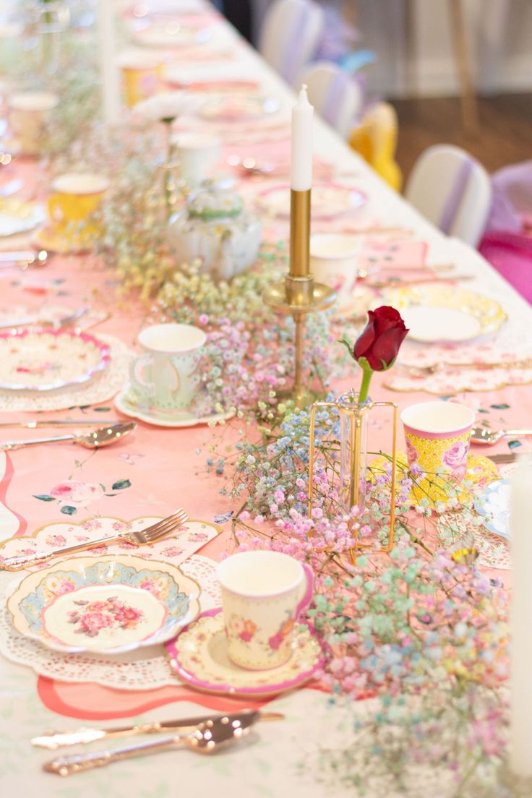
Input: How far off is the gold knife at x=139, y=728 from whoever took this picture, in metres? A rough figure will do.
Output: 1.4 m
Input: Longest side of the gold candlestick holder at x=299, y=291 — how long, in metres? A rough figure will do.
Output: 0.2 m
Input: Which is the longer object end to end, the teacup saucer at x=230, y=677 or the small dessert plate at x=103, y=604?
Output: the small dessert plate
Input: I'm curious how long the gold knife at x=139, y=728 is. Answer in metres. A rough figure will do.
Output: 0.2 m
